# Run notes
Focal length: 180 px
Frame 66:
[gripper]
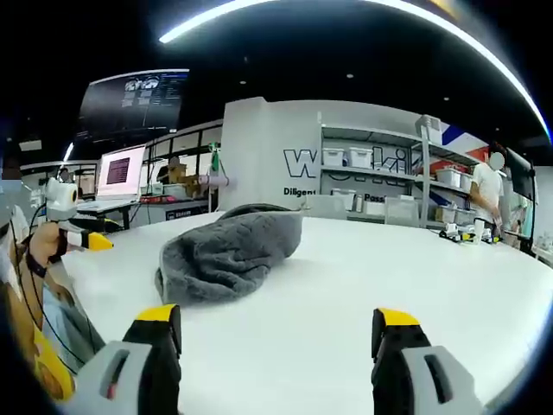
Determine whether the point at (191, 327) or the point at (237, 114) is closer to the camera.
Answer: point at (191, 327)
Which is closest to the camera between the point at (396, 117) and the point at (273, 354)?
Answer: point at (273, 354)
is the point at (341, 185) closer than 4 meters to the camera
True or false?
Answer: True
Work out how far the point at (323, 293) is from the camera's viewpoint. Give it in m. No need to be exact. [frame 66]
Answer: 0.3
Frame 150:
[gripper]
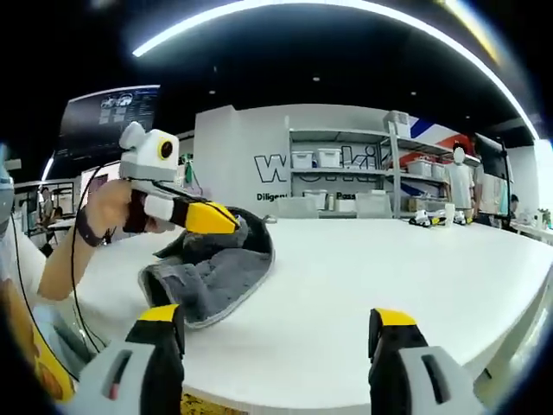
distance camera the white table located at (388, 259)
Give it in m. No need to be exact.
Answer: 0.4
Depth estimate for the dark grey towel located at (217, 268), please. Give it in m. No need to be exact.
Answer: 0.3
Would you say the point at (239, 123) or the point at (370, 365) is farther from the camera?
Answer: point at (239, 123)
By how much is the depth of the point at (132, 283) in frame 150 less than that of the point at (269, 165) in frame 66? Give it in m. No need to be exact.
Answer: 2.6
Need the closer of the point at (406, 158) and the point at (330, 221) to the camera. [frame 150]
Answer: point at (330, 221)
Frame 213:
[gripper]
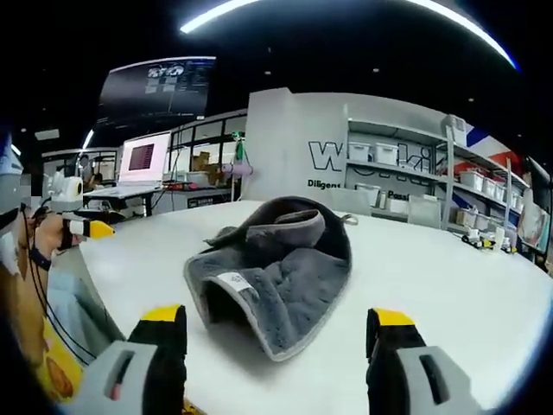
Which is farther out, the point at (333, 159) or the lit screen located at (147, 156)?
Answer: point at (333, 159)
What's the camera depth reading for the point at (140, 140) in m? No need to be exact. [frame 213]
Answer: 0.6
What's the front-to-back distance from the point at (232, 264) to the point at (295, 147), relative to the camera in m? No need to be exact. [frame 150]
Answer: 2.4
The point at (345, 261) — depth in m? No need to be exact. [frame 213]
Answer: 0.3
